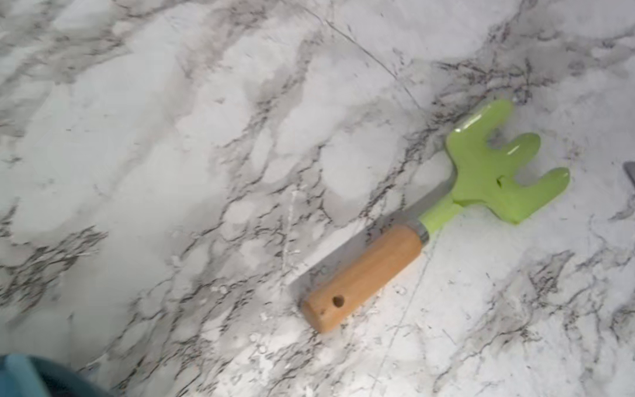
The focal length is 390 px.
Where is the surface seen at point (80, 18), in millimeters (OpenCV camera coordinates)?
(-157, -110, 254)

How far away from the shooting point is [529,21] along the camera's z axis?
0.34 meters

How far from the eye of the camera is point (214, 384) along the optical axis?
201 millimetres

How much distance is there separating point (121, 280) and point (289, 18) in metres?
0.20

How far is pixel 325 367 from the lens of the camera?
0.723 ft

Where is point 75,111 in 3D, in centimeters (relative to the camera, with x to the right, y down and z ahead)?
(-15.1, -5.1, 23.2)

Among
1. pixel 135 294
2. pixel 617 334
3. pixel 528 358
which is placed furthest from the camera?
pixel 617 334

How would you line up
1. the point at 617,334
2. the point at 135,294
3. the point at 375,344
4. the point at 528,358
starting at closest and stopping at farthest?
the point at 135,294
the point at 375,344
the point at 528,358
the point at 617,334

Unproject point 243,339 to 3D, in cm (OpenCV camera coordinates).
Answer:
(-4.3, 7.6, 21.3)

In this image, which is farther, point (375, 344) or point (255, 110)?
point (255, 110)

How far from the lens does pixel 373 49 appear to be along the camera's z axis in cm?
30.1

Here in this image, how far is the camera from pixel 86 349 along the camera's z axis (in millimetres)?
189

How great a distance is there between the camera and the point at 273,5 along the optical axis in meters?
0.29

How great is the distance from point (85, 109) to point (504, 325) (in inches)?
11.37

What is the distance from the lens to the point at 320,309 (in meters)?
0.21

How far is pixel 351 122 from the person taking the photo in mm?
278

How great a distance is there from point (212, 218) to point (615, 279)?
264 mm

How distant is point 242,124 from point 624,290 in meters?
0.27

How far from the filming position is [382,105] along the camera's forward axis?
288 millimetres

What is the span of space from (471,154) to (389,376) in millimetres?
144

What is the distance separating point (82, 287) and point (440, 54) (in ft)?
0.92

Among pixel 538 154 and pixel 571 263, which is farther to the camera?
pixel 538 154
